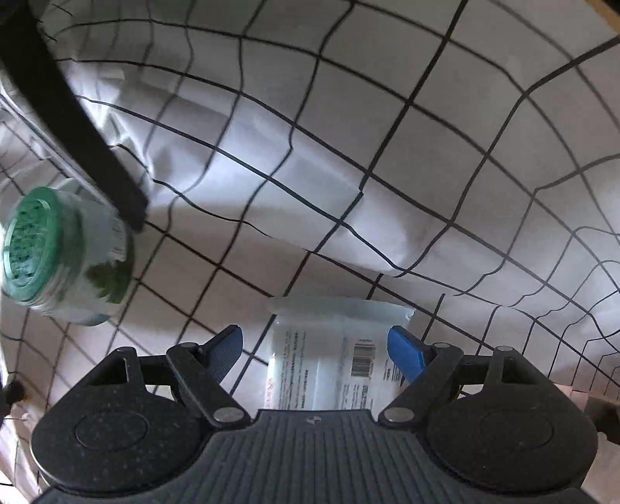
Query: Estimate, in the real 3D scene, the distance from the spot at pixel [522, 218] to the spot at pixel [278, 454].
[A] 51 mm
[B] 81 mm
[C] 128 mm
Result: C
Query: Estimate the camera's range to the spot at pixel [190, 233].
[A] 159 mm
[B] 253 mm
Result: A
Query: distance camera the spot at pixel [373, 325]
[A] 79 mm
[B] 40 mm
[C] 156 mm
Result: C
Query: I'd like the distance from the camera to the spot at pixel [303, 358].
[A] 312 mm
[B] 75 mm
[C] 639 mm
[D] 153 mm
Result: D
